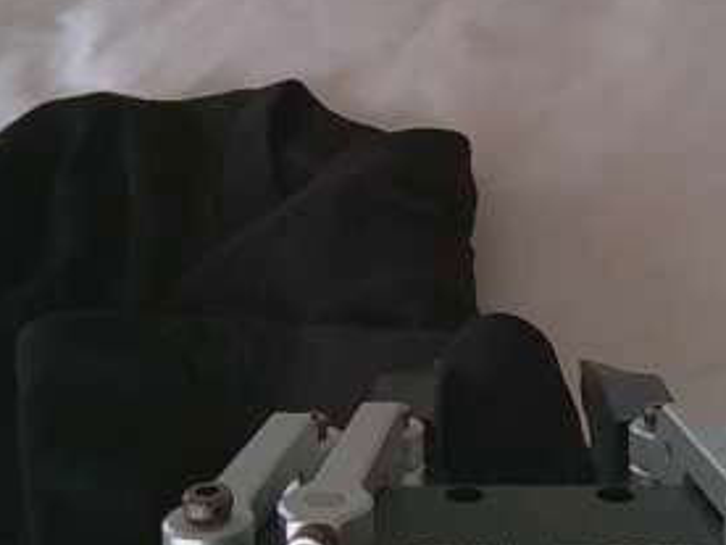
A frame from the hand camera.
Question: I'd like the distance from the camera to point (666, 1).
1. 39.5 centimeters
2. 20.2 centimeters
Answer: 1

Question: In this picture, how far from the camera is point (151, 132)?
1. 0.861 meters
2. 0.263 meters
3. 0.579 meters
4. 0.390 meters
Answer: 4

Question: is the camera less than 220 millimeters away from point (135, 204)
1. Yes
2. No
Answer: 2

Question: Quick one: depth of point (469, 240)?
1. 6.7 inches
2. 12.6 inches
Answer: 2

